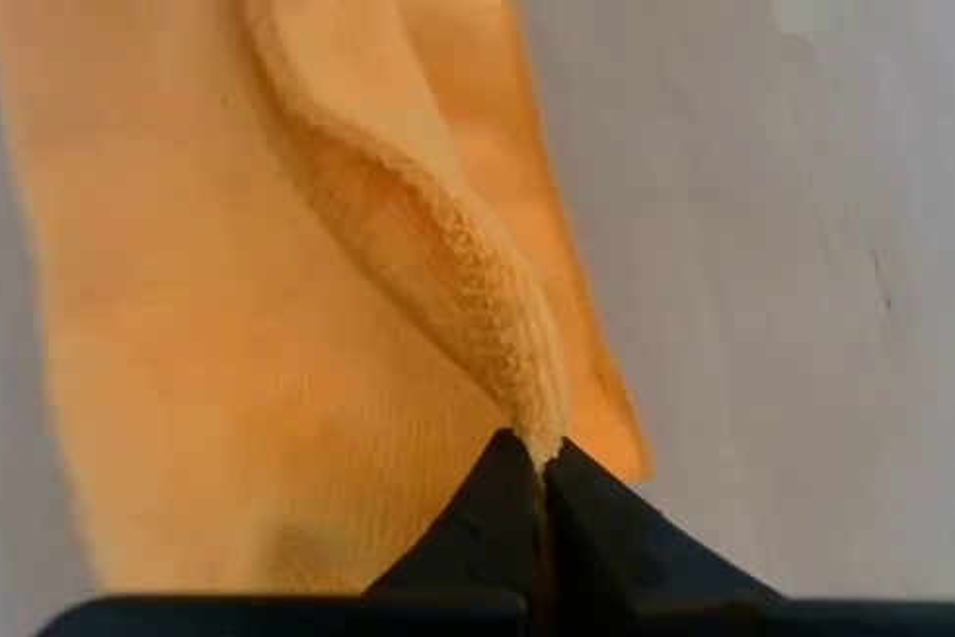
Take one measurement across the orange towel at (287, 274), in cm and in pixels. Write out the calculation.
True size ≈ 15.1 cm
Edges: (44, 317), (566, 225)
Size in the image = √((566 − 44)² + (317 − 225)²) = 530 px
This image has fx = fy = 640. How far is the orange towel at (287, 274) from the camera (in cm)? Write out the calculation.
Distance from the camera = focal length × true size / size in the image = 640 × 15.1 / 530 = 18.2 cm
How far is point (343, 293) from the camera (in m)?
0.165
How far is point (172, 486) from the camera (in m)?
0.162
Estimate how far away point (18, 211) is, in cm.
17.6
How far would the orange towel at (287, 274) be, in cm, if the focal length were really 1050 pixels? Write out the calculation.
Distance from the camera = focal length × true size / size in the image = 1050 × 15.1 / 530 = 29.9 cm
